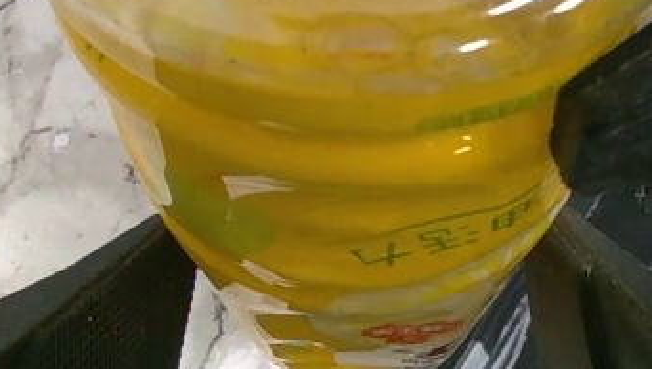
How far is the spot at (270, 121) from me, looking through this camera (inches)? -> about 2.6 inches
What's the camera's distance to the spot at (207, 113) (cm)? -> about 6.8 centimetres
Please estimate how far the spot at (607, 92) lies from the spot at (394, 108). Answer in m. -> about 0.016 metres
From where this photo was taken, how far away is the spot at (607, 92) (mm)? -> about 60 millimetres
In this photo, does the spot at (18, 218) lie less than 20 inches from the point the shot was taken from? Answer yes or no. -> yes
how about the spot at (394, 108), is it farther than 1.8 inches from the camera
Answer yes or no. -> yes
